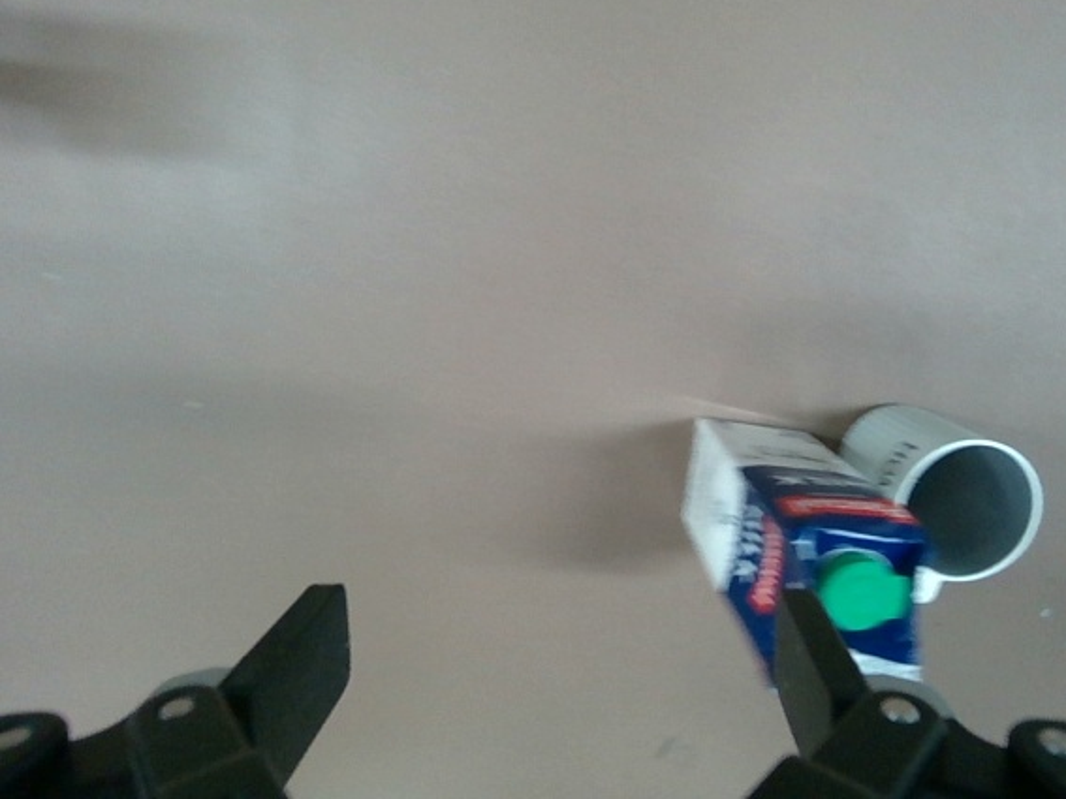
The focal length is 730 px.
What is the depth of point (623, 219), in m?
0.459
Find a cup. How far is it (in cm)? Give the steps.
Location: (974, 493)
Endpoints: (909, 406), (993, 572)
Apparent span = sqrt((993 - 909)^2 + (572 - 406)^2) = 186 px
Actual span ≈ 10.8 cm
Distance from the camera = focal length * actual span / apparent span = 730 * 10.8 / 186 = 42.4 cm
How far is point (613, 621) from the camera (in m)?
0.503
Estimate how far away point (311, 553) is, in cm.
48.5
